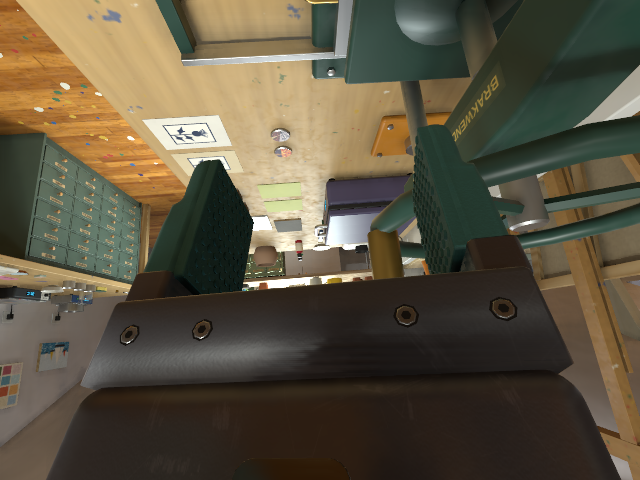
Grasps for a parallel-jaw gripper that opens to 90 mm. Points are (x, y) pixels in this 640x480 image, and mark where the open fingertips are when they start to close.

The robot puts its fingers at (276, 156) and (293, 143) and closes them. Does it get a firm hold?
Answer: Yes

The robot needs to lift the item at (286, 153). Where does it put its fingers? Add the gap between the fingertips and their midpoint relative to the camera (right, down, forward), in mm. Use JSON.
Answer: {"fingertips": [[269, 150], [296, 149]], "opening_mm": 67, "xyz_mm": [-90, -219, 771]}

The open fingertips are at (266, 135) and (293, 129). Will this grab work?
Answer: Yes

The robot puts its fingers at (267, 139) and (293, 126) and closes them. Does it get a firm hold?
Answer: Yes

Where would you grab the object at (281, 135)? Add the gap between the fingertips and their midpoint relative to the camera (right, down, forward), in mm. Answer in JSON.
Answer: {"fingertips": [[266, 133], [294, 132]], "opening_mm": 64, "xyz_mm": [-88, -237, 703]}

